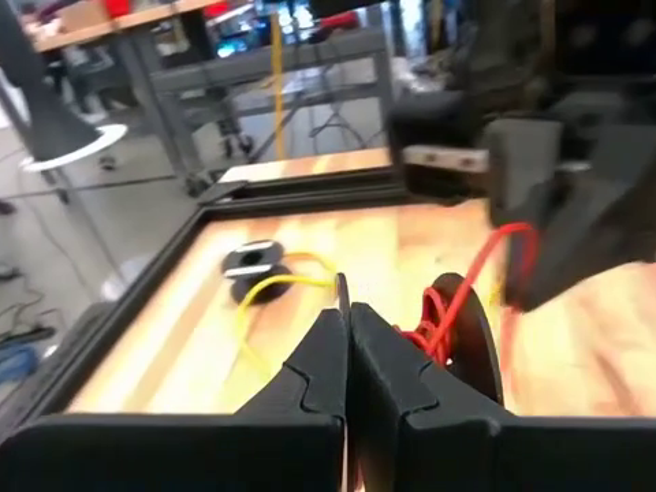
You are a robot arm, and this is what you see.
Query: whats closer to the camera pixel (100, 328) or pixel (116, 451)
Result: Pixel (116, 451), I think.
Query: whats closer to the camera pixel (541, 248) or pixel (97, 399)
Result: Pixel (541, 248), I think.
Query: whats closer to the camera pixel (504, 299) or pixel (250, 305)
Result: Pixel (504, 299), I think.
Query: Estimate the camera's range to pixel (540, 346). (in m) Round it.
Result: Close to 0.33 m.
